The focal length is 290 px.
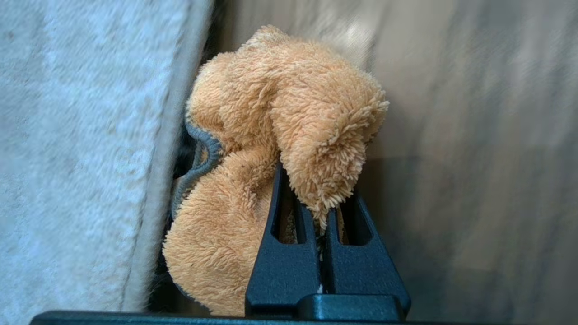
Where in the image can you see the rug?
(81,157)

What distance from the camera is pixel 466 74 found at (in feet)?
0.392

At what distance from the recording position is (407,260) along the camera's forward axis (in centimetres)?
12.7

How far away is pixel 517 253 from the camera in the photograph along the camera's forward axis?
0.368 feet

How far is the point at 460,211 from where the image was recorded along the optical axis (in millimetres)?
120

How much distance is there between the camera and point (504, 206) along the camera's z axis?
11.5 cm

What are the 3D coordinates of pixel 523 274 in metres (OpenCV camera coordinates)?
(0.090, 0.043, 0.111)

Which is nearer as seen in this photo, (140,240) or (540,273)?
(540,273)

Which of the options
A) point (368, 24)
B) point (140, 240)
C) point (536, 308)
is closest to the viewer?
point (536, 308)

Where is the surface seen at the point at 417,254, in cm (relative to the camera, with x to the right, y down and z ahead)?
(5.6, 3.9, 12.6)

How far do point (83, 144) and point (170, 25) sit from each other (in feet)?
0.333

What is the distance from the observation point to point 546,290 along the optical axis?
108 mm

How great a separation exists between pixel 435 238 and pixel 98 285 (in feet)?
0.666

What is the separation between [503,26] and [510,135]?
0.044 metres

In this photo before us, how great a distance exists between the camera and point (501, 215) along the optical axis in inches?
4.52

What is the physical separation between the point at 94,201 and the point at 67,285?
0.187 feet

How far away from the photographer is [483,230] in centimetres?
11.7

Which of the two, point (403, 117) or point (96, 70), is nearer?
point (403, 117)

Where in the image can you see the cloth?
(279, 117)
